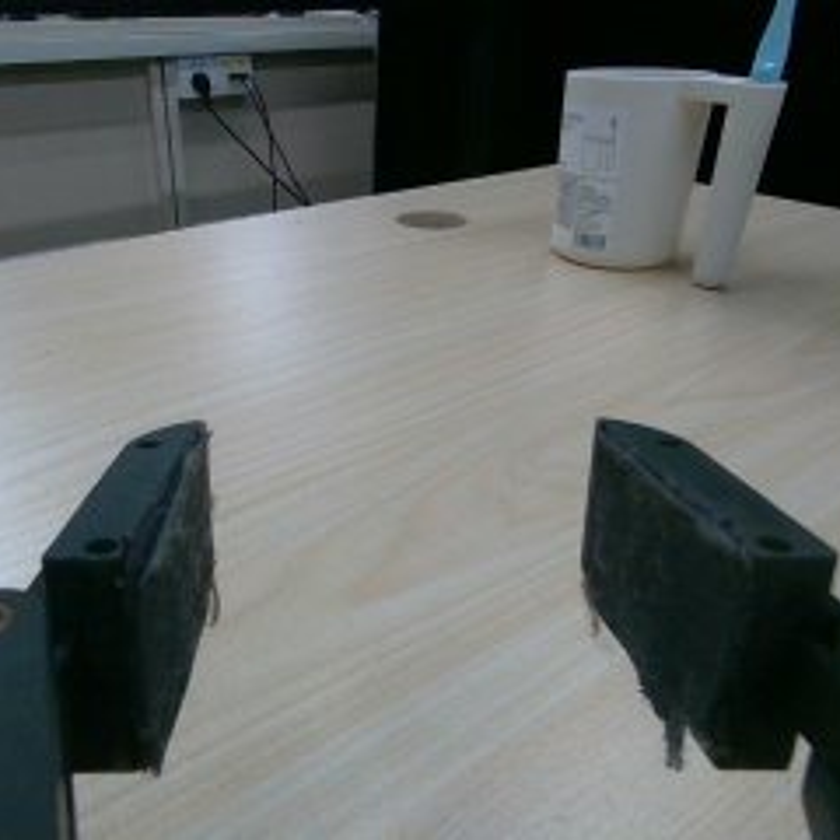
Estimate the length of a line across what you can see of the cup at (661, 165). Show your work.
Physical size ~ 9.8 cm
Edge pixels: (644, 268), (678, 71)
Apparent size = sqrt((678 - 644)**2 + (268 - 71)**2) = 200 px
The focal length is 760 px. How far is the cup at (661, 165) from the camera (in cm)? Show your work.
Depth = focal length * physical size / apparent size = 760 * 9.8 / 200 = 37.2 cm
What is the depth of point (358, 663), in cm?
17.2
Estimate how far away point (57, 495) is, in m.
0.229
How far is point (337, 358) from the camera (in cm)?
31.7
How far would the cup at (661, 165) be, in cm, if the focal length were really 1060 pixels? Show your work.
Depth = focal length * physical size / apparent size = 1060 * 9.8 / 200 = 51.9 cm
